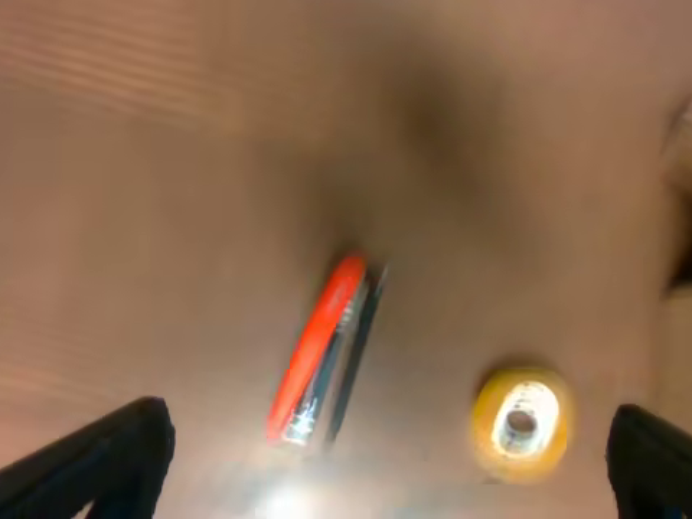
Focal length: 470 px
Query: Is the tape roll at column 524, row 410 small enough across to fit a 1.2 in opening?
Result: no
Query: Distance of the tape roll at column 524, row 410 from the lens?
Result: Approximately 11.3 in.
